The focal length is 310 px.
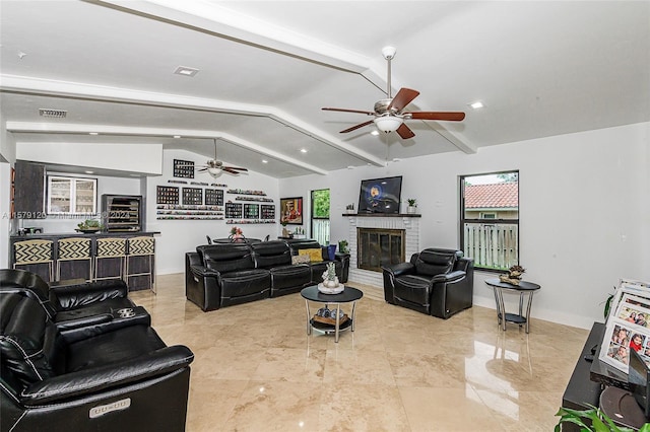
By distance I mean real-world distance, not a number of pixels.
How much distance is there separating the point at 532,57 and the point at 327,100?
2419 millimetres

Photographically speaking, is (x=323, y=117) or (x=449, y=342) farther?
(x=323, y=117)

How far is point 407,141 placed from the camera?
18.3 feet

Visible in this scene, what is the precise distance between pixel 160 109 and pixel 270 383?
412 cm

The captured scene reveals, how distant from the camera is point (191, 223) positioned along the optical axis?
27.5ft

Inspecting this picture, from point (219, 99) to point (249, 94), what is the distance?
0.46 meters

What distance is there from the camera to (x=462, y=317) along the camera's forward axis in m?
4.65

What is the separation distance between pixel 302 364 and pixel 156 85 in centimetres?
360

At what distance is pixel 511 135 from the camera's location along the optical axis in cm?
468

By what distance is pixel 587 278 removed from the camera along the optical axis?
423 cm

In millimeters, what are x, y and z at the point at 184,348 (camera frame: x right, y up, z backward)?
(-896, -844, -1998)

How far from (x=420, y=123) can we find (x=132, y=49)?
378cm

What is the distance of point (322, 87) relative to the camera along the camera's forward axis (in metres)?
4.04

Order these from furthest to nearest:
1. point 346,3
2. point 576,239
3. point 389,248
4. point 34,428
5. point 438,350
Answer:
1. point 389,248
2. point 576,239
3. point 438,350
4. point 346,3
5. point 34,428

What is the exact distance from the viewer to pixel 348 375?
9.63 feet

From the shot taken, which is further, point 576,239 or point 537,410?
point 576,239

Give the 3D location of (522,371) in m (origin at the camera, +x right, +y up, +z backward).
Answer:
(1.92, -1.52, -3.06)

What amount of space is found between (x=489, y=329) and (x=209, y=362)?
3.51 metres

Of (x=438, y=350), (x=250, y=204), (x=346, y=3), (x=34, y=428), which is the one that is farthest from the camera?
(x=250, y=204)

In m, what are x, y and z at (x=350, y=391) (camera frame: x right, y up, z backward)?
(0.22, -1.50, -2.67)

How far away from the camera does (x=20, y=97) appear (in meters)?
3.84

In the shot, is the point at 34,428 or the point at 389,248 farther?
the point at 389,248

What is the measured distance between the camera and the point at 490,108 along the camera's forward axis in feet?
13.0
